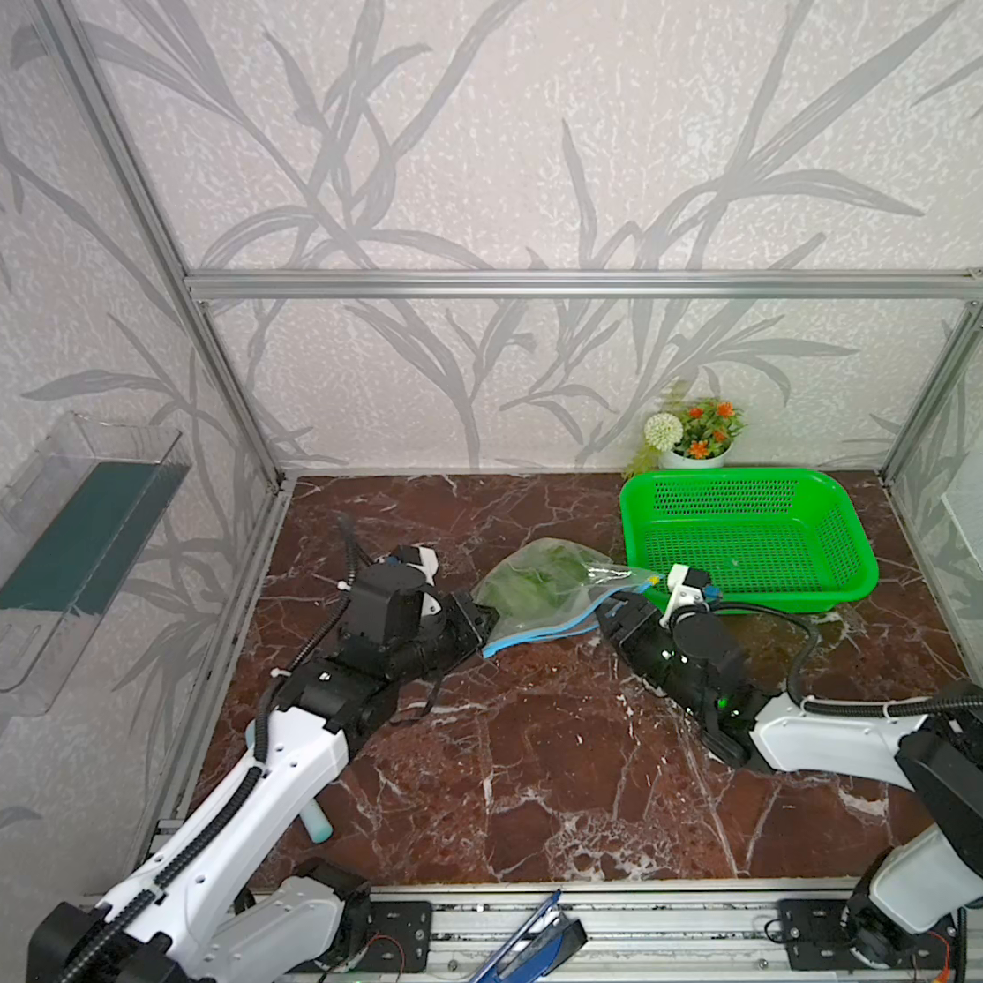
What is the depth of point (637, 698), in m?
0.945
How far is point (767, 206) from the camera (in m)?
0.901
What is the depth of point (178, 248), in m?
0.917
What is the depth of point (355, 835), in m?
0.825
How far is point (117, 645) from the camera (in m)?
0.848
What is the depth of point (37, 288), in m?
0.719
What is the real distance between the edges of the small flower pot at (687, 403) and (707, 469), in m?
0.118
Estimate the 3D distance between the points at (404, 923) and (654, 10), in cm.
108.3
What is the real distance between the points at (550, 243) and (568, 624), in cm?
54.9
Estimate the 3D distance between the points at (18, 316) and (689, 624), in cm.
78.6
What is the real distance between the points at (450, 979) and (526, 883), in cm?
12.9
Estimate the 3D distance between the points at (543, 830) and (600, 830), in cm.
7.3
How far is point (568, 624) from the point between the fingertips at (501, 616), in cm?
8.3
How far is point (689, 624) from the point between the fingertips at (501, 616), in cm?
23.2
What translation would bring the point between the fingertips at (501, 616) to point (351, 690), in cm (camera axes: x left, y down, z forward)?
10.9, 3.2, -23.3
